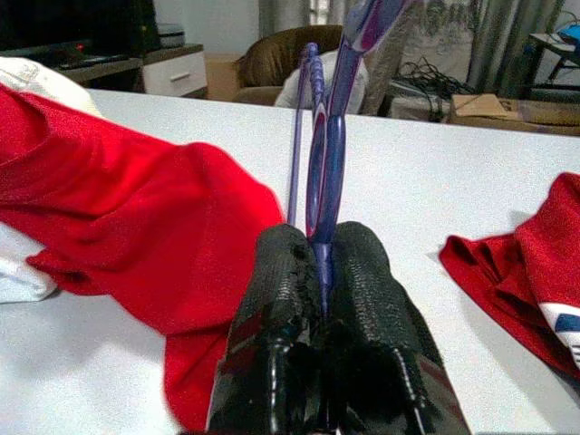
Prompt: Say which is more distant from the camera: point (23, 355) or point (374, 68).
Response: Point (374, 68).

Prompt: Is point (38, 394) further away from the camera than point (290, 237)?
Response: Yes.

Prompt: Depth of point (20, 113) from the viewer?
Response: Approx. 25.5 cm.

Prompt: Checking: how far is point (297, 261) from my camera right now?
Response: Approx. 7.8 cm.

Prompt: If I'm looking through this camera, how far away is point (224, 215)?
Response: Approx. 19.7 cm.

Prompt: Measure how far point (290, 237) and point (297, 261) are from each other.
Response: Approx. 1.0 cm.

